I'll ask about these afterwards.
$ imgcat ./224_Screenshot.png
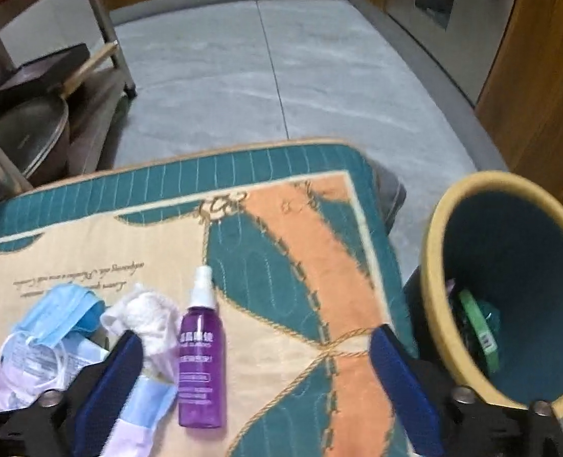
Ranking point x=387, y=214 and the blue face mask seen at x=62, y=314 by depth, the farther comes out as point x=387, y=214.
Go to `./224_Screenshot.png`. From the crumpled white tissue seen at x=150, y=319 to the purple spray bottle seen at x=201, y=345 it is four centimetres.
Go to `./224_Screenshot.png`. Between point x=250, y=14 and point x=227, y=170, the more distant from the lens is point x=250, y=14.
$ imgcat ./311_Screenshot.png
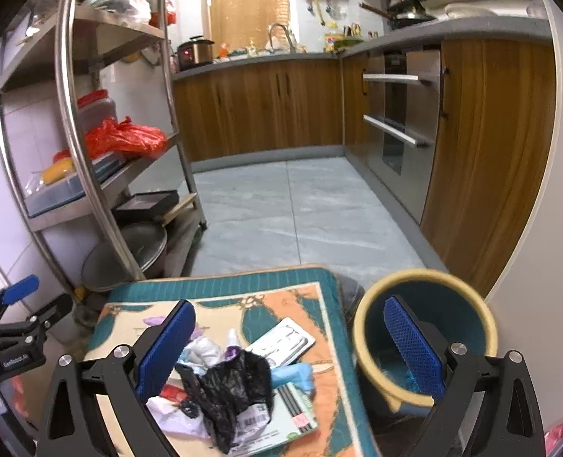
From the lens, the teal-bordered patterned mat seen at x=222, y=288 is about forty-five centimetres away.
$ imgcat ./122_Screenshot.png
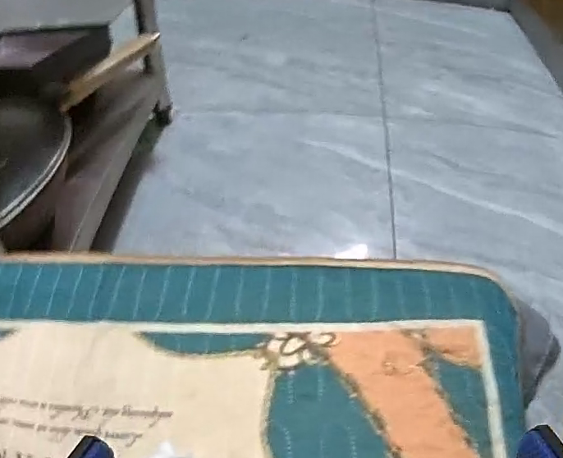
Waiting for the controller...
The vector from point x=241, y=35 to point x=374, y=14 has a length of thirty-nine centimetres.
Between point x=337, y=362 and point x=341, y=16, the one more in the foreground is point x=337, y=362.
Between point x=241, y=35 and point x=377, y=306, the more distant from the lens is point x=241, y=35.
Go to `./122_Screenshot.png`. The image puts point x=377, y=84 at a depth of one hundred four centimetres.
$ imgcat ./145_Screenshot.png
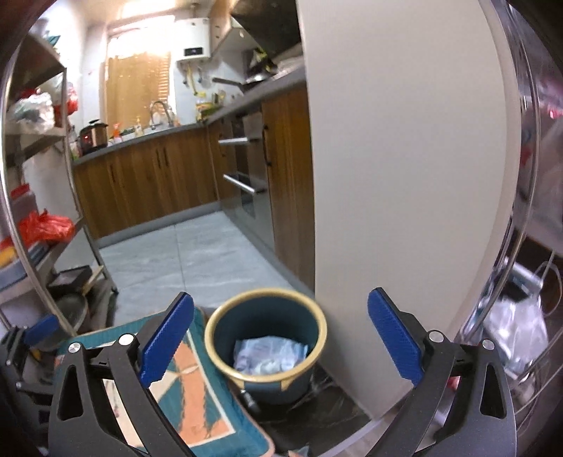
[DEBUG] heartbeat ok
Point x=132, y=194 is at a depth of one hundred forty-three centimetres.
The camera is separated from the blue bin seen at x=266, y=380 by thirty-one centimetres.
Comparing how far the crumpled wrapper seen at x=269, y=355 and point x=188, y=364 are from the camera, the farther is the crumpled wrapper seen at x=269, y=355.
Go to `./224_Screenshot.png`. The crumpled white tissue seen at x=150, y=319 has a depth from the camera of twenty centimetres.
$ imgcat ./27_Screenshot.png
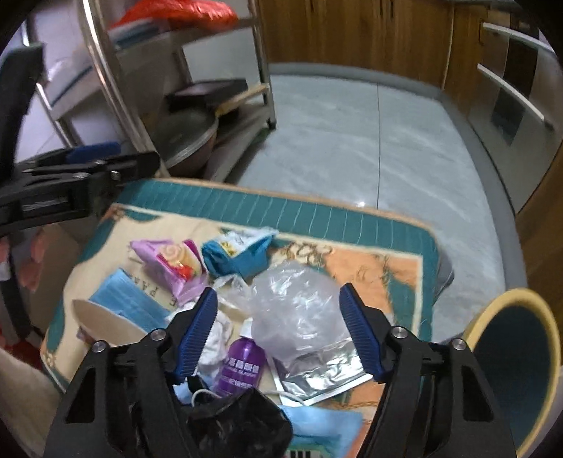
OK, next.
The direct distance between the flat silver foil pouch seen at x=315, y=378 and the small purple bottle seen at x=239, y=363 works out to six centimetres.
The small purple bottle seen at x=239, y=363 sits sixteen centimetres from the camera.
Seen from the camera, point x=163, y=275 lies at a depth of twenty centimetres.
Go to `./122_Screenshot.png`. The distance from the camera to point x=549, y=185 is eighty-one centimetres.
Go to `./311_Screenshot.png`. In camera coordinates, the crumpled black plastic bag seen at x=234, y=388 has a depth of twenty-one centimetres.
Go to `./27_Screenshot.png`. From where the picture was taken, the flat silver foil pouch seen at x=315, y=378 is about fifteen centimetres away.
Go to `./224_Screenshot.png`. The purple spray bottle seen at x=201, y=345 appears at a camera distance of twenty-one centimetres.
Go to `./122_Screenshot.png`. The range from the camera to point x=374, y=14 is one hundred thirty-four centimetres.
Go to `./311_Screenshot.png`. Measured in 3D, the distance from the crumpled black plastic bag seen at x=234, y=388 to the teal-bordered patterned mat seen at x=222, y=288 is twenty-five centimetres.
